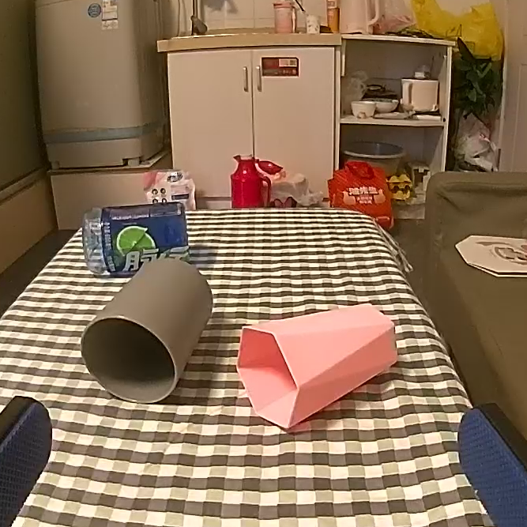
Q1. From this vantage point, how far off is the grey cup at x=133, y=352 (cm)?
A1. That's 36.4 cm.

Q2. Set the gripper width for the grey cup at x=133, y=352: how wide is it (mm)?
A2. Probably around 64 mm.

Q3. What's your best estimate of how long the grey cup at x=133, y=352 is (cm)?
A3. It's 11.3 cm long.

